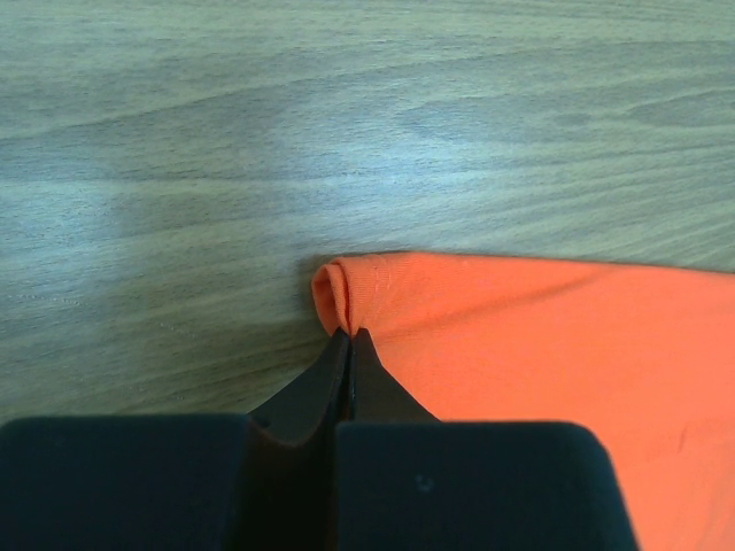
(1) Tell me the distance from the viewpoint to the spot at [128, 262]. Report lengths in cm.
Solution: 12.7 centimetres
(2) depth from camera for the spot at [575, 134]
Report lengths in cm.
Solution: 18.6 centimetres
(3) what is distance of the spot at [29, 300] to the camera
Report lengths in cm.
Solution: 11.9 centimetres
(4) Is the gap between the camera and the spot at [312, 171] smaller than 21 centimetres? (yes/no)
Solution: yes
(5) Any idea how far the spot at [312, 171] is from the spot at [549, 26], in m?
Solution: 0.110 metres
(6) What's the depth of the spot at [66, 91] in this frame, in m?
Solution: 0.113 metres
